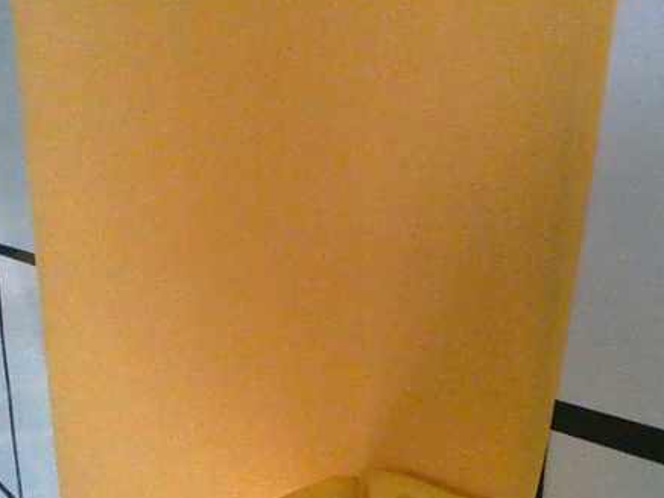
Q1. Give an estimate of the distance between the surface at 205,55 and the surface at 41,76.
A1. roughly 0.074 m

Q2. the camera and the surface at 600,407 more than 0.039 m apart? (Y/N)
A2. Y

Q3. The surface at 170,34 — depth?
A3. roughly 0.117 m

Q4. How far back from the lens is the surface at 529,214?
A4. roughly 0.071 m

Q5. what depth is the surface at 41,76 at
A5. roughly 0.160 m

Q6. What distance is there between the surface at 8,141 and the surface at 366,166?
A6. roughly 0.148 m

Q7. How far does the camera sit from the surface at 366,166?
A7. roughly 0.087 m

